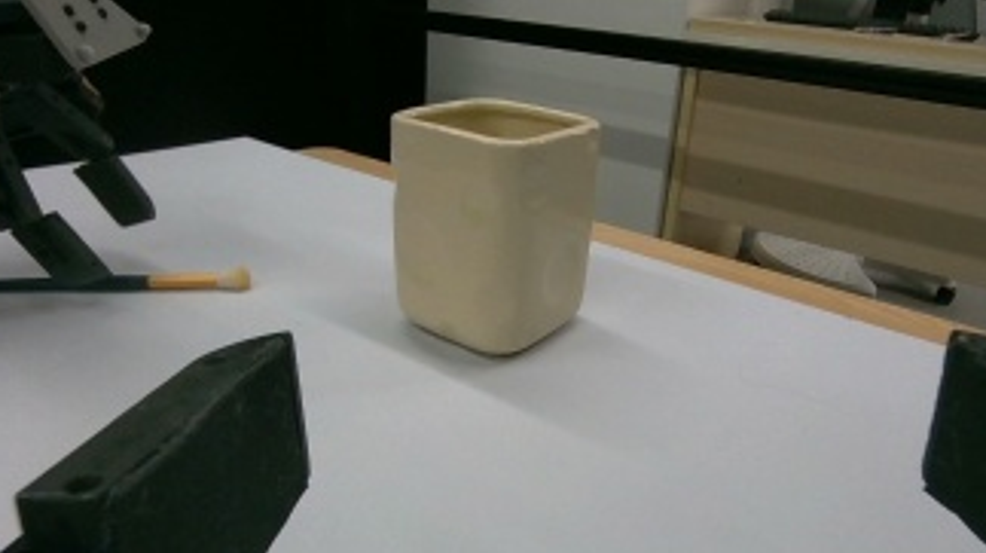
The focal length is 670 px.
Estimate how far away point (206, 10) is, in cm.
139.7
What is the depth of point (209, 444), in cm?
6.7
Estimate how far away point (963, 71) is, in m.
1.160
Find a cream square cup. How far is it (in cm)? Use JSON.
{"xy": [493, 157], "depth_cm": 27.5}
